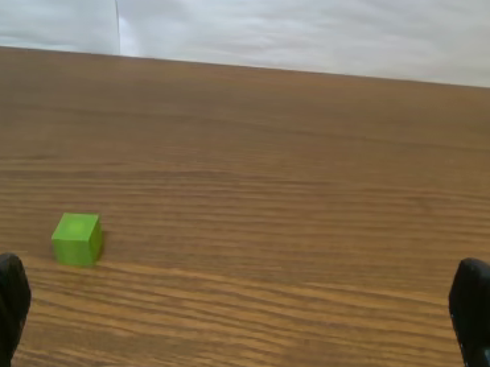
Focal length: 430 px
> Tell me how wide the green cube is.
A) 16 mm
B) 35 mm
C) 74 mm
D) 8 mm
B) 35 mm
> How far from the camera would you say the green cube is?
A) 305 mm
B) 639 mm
A) 305 mm
